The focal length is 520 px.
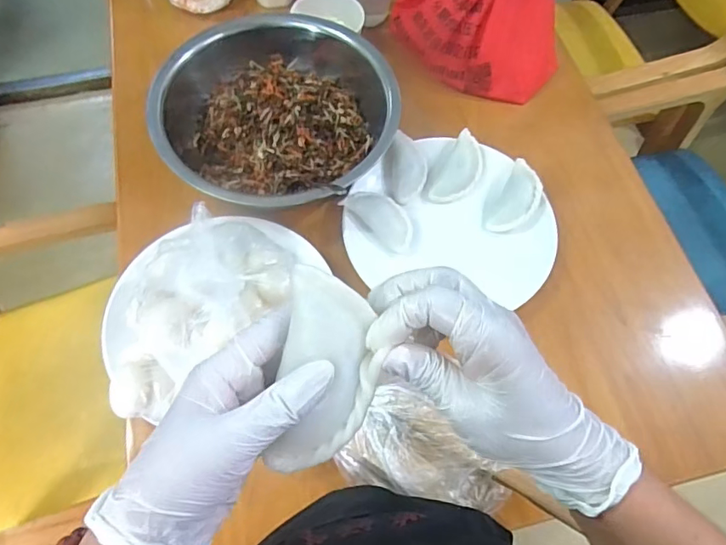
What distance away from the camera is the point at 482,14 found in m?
0.786

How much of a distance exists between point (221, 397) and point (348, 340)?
0.232 feet

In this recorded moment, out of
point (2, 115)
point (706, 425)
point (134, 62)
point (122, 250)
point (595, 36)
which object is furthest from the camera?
point (2, 115)

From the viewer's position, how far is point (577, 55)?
52.48 inches

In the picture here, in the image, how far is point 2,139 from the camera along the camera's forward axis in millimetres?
1696

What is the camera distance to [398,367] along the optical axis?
10.64 inches

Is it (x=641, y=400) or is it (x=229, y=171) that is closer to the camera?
(x=641, y=400)

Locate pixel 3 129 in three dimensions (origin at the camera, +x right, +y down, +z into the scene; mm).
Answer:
(-1187, -472, 1704)

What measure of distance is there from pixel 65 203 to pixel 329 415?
1.800 meters

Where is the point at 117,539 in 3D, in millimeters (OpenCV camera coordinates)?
(-111, 121, 234)

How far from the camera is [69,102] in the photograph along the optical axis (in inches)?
69.73

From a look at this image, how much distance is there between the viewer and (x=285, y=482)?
1.948 ft

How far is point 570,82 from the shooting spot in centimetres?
87.2

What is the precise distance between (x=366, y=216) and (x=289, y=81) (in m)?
0.232

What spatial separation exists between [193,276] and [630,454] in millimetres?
451

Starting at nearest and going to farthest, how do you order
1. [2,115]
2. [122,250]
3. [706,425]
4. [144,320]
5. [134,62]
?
[144,320], [706,425], [122,250], [134,62], [2,115]

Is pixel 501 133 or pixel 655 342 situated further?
pixel 501 133

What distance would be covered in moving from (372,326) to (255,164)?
0.514m

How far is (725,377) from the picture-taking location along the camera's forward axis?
25.55 inches

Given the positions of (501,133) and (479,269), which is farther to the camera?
(501,133)

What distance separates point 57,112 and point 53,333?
1116 millimetres

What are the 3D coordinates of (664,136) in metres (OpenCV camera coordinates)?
(0.745, -0.336, 1.269)

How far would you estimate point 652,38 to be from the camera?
5.799ft
